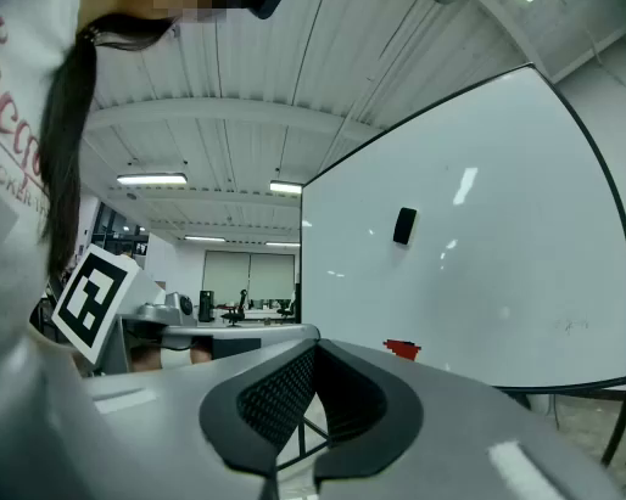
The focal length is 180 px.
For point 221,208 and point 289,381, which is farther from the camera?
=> Point 221,208.
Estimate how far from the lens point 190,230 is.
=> 407cm.
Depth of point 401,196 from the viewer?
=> 53cm.
